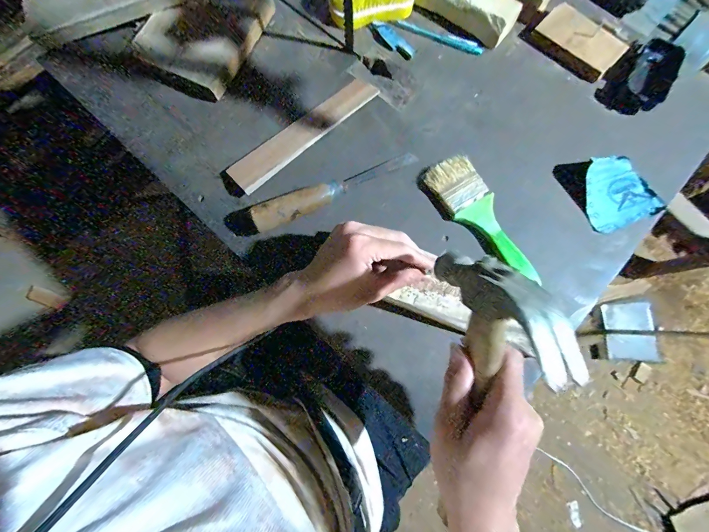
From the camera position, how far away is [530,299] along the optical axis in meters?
0.186

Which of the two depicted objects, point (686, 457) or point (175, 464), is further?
point (686, 457)

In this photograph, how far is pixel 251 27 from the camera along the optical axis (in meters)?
0.437

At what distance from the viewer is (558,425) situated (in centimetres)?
106.1

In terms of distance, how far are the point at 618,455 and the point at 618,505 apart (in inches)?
5.68

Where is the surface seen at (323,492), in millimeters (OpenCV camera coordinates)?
(-37, 271, 370)

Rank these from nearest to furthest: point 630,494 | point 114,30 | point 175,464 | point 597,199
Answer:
point 175,464 → point 597,199 → point 114,30 → point 630,494

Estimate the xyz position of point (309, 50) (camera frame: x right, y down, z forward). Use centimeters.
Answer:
(-6.5, -31.0, 44.5)

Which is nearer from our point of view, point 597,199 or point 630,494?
point 597,199

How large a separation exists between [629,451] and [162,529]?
55.49 inches

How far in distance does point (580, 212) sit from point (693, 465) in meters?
1.260

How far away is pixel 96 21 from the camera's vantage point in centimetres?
42.5

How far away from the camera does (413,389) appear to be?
37.1 cm

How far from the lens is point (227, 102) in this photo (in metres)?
0.431

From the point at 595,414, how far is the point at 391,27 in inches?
51.72

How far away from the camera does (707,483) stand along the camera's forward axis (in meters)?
0.987

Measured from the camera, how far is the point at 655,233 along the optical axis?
44.66 inches

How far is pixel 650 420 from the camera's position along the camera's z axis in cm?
106.2

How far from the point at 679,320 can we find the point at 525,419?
1463mm

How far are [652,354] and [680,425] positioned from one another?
0.822 feet

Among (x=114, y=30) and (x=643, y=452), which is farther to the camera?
(x=643, y=452)

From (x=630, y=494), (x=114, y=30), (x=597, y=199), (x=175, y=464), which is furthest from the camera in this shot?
(x=630, y=494)

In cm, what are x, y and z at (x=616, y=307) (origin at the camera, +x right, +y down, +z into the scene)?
(92.1, 14.5, 108.7)
